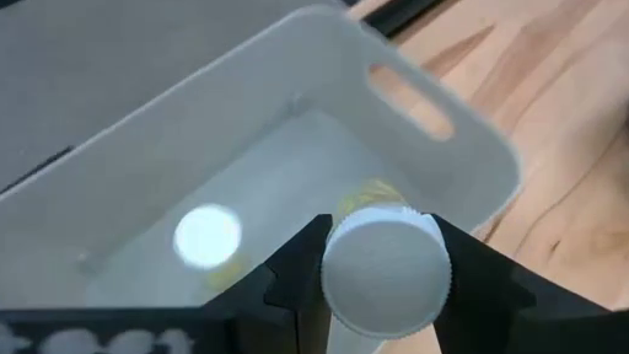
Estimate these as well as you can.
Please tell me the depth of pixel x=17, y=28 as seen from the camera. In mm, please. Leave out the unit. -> 1290
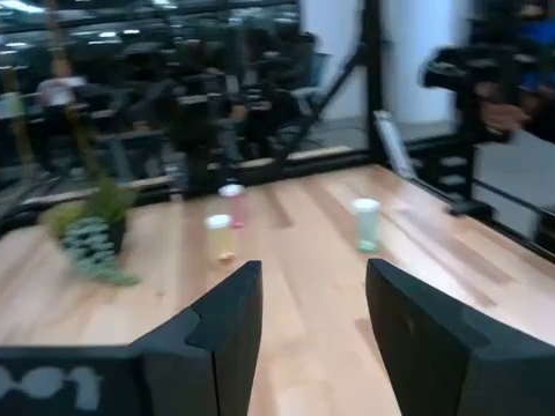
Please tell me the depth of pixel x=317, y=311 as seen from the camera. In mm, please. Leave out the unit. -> 370
